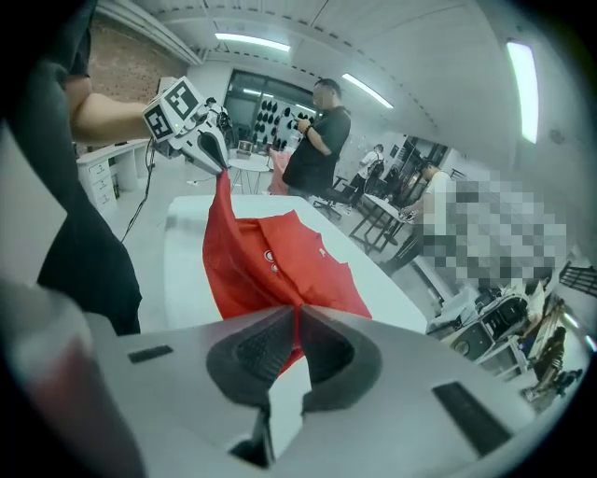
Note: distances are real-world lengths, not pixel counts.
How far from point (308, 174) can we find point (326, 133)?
1.030 feet

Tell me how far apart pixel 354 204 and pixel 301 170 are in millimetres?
3389

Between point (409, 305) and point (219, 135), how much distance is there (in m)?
0.72

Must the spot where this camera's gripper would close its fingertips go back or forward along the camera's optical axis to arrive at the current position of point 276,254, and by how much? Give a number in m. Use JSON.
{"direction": "forward", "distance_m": 0.242}

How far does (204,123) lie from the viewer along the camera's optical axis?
20.3cm

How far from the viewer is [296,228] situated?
17.85 inches

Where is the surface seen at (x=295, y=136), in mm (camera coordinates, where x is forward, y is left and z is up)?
(3272, 38, 2657)

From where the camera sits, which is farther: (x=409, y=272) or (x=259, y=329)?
(x=409, y=272)

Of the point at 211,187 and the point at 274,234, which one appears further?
the point at 211,187

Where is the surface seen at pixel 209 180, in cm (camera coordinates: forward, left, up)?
(232.1, 165.6, 107.0)

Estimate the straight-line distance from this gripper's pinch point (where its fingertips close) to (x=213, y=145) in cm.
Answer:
32.7

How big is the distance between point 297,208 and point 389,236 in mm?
2165

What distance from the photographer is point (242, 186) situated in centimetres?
251.4

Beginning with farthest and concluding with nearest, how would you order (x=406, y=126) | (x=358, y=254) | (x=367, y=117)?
(x=367, y=117) → (x=406, y=126) → (x=358, y=254)

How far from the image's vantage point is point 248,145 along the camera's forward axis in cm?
343.7

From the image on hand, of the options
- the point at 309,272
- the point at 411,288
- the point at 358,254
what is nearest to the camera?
the point at 309,272

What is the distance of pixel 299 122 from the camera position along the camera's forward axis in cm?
84.7

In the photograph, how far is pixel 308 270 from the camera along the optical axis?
336 millimetres

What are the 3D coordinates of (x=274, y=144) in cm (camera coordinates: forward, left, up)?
(370.2, 64.9, 274.4)

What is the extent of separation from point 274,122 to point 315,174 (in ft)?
12.14

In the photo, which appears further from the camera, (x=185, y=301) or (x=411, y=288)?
(x=411, y=288)

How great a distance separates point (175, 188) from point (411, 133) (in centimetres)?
573.0

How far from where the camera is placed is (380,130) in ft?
11.59

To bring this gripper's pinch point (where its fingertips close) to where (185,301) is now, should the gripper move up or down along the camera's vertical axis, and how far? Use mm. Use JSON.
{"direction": "down", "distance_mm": 63}

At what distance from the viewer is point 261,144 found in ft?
11.97

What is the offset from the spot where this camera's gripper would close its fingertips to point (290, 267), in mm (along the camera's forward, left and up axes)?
(216, 7, -18)

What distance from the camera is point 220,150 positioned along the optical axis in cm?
25.0
